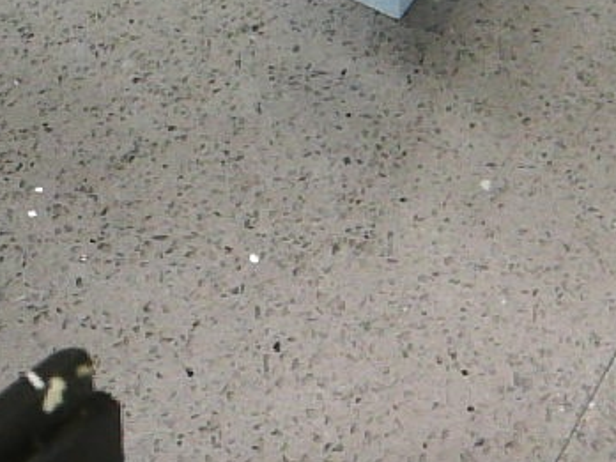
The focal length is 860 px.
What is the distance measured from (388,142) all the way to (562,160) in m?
0.06

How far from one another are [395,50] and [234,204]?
0.08 m

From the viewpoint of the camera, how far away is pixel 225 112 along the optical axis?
0.980 ft

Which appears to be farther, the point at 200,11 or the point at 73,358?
the point at 200,11

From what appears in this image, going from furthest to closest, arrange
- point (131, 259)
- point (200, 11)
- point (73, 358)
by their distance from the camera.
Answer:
point (200, 11) → point (131, 259) → point (73, 358)

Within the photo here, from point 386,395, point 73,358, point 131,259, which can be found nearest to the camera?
point 73,358

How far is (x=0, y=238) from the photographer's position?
0.28 metres

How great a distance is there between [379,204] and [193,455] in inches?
3.66

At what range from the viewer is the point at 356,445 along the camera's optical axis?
24.7 cm

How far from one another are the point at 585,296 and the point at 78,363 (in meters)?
0.18

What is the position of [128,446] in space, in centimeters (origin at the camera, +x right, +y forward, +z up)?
(-4.9, 25.3, -5.9)

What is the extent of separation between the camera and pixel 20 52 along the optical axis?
0.32 m

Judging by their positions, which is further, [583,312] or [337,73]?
[337,73]

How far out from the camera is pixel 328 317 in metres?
0.26

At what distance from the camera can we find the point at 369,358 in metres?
0.26

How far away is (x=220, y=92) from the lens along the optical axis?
302 millimetres

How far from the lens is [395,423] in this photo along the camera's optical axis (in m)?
0.25

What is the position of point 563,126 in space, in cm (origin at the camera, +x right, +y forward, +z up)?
(8.6, 28.5, 3.5)

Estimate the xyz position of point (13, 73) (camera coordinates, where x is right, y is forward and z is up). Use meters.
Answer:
(-0.102, 0.312, 0.055)

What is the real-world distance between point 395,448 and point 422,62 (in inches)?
5.24

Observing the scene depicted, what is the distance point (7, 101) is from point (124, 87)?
39 millimetres

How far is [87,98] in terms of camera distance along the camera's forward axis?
0.30m

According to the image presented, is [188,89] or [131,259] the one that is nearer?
[131,259]
